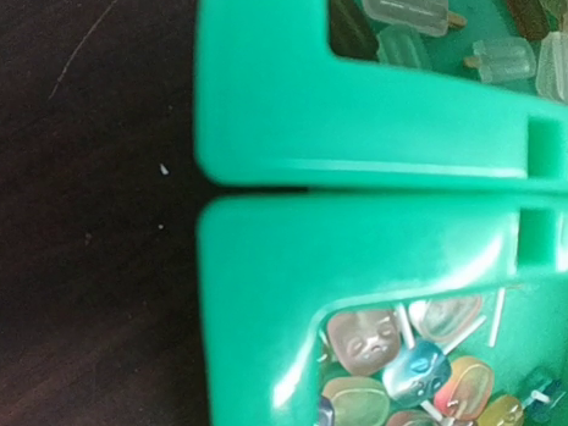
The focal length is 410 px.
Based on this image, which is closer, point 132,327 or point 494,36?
point 494,36

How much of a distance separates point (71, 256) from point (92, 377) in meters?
0.050

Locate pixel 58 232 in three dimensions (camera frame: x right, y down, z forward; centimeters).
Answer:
(-8.6, 0.7, 14.0)

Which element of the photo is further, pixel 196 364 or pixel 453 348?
pixel 196 364

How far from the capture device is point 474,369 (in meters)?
0.129

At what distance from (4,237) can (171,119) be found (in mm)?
81

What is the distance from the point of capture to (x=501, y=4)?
127mm

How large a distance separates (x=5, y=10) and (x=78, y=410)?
171 millimetres

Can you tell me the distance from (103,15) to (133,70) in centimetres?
2.8

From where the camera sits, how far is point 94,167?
0.143 m

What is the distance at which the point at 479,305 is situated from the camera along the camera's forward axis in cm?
12.9

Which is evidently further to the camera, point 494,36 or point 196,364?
point 196,364

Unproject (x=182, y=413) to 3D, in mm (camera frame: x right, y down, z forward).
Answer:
(-42, 84, 155)

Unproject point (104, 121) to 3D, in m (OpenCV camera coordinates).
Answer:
(-0.068, -0.036, 0.144)

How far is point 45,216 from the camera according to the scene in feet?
0.454

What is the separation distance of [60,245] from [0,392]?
0.072m

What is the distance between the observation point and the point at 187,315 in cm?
15.5

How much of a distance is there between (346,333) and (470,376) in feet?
0.187

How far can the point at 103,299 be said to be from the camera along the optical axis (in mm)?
145

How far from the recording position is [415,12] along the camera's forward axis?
11.5 cm

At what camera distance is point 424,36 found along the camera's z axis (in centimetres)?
11.9
